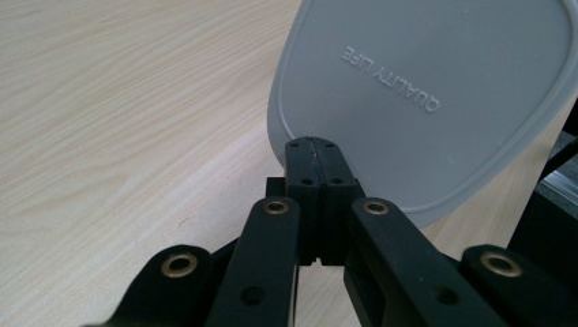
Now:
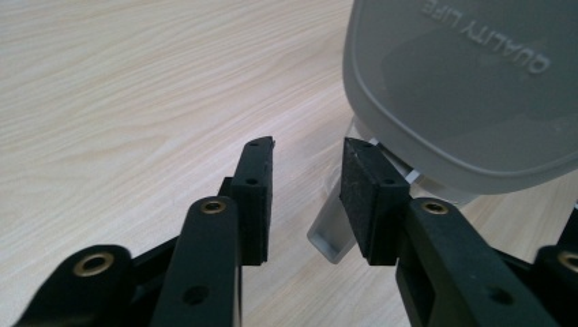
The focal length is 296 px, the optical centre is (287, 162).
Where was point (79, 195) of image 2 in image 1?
[42, 247]
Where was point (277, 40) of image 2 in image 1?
[236, 57]
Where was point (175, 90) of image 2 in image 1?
[133, 124]
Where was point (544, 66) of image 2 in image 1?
moved
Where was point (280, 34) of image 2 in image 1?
[238, 51]
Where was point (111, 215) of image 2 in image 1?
[75, 264]
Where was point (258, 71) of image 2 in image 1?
[217, 94]
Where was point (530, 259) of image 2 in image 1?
hidden
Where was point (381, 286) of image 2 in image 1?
[339, 305]
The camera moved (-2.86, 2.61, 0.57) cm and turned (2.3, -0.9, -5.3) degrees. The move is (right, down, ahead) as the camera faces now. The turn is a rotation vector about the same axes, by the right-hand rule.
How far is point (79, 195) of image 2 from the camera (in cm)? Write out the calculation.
Same point in image 1: (42, 247)
Lens distortion: small
With the camera's turn undone = (42, 247) rotated by (-2.3, 0.9, 5.3) degrees = (40, 236)
Disparity in y = 236 − 195 = 41 px
Pixels from centre = 236 − 162 = 74 px
Depth = (focal length × move down − pixels from centre × move ahead) / disparity = (296 × 2.61 − 74 × 0.57) / 41 = (772.56 − 42.18) / 41 = 730.38 / 41 = 17.8 cm
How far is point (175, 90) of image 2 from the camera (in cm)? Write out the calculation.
Same point in image 1: (133, 124)
Lens distortion: small
With the camera's turn undone = (133, 124) rotated by (-2.3, 0.9, 5.3) degrees = (143, 123)
Disparity in y = 123 − 90 = 33 px
Pixels from centre = 123 − 162 = -39 px
Depth = (focal length × move down − pixels from centre × move ahead) / disparity = (296 × 2.61 − (-39) × 0.57) / 33 = (772.56 − (-22.23)) / 33 = 794.79 / 33 = 24.1 cm
